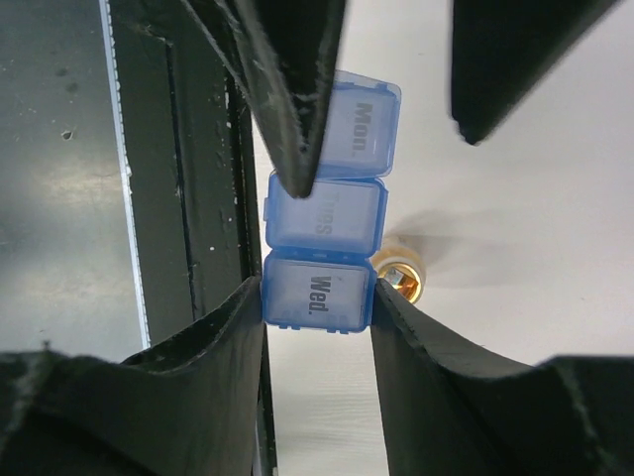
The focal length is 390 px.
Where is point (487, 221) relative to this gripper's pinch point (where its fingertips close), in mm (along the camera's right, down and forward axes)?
(160, -35, 220)

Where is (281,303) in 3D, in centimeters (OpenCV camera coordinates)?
(-1.4, 2.3, 14.1)

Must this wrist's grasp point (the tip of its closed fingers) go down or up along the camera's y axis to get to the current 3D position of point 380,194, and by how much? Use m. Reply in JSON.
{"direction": "up", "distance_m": 0.032}

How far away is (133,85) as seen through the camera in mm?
404

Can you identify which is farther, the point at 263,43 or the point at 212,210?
the point at 212,210

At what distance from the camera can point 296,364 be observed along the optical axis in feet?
1.390

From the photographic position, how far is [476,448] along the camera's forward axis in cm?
5.4

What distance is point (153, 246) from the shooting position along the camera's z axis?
0.427 meters

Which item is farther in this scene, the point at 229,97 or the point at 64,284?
the point at 64,284

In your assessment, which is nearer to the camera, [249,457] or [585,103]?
[249,457]

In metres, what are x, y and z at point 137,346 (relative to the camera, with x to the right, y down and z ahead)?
(-0.217, 0.125, 0.452)

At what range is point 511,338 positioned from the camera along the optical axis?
0.382 meters

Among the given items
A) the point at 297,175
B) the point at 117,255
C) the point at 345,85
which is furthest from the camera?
the point at 117,255

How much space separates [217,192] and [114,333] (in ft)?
0.702

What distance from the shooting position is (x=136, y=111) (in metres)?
0.407

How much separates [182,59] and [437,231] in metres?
0.310

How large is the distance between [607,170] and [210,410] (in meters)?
0.405

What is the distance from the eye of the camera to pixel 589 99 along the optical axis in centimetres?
34.1

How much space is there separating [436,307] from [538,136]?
0.187 meters

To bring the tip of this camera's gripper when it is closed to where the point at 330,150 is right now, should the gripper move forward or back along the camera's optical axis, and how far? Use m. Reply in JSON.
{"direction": "back", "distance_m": 0.020}

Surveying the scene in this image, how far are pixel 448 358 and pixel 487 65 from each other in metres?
0.075

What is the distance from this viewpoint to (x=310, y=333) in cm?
41.6

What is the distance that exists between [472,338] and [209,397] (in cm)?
36.9

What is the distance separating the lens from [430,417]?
6.8 centimetres

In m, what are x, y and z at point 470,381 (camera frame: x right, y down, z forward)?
(0.019, 0.018, 0.050)

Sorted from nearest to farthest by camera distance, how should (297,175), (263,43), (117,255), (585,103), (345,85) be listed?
(263,43), (297,175), (345,85), (585,103), (117,255)

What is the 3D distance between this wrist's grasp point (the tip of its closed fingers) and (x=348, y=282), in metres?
0.015
